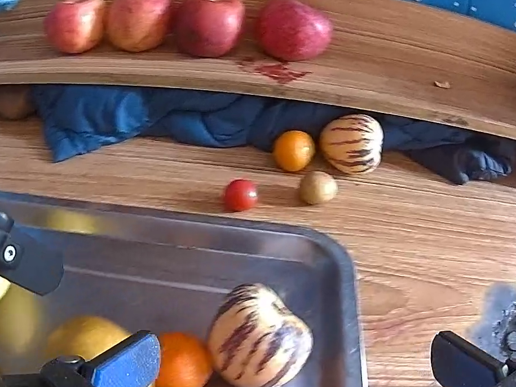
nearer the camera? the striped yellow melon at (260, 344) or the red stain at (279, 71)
the striped yellow melon
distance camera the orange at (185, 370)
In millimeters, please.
189 millimeters
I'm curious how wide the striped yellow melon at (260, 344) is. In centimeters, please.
4.8 centimeters
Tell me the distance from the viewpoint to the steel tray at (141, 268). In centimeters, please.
26.0 centimeters
